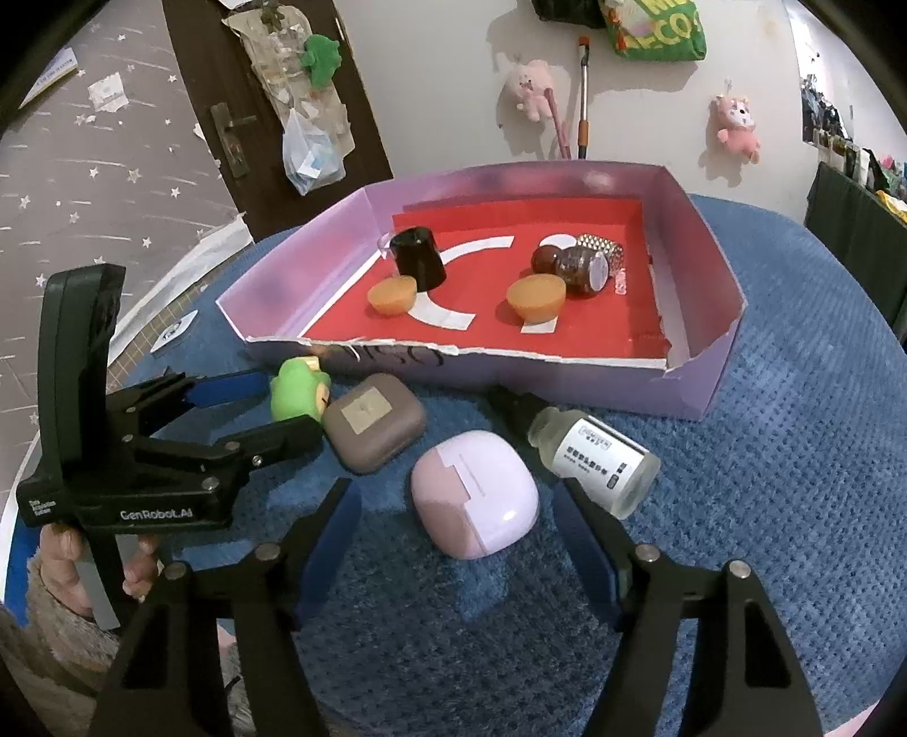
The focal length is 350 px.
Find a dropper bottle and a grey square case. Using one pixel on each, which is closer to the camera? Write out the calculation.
Dropper bottle: at (574, 444), depth: about 12.5 cm
Grey square case: at (379, 415), depth: about 16.8 cm
Comparison: 12.5 < 16.8
Answer: dropper bottle
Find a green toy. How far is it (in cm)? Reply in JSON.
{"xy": [300, 390], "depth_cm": 17.3}
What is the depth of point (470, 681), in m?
0.095
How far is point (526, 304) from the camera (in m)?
0.198
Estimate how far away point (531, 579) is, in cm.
11.7
